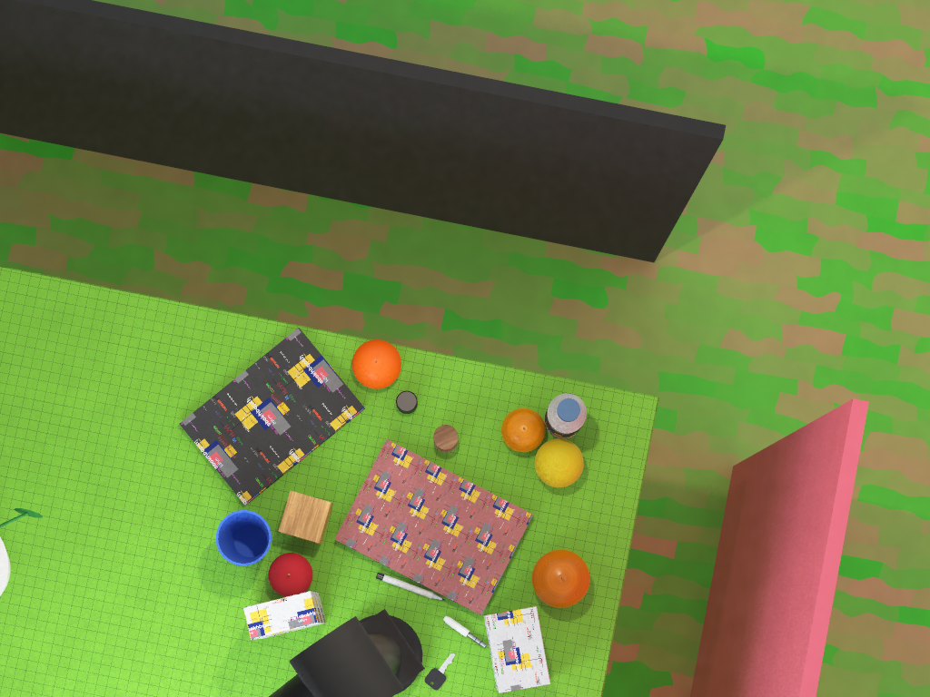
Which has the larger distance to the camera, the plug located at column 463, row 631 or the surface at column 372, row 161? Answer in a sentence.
The surface at column 372, row 161 sits farther back.

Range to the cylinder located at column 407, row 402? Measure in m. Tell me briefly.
Maybe 3.15 m.

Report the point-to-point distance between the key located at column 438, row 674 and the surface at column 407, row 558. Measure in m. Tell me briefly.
Looks like 0.16 m.

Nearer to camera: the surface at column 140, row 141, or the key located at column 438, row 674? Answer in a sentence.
Pretty sure it's the key located at column 438, row 674.

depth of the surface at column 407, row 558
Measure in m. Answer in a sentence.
Its depth is about 3.14 m.

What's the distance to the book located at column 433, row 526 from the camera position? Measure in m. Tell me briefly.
Depth: 3.14 m.

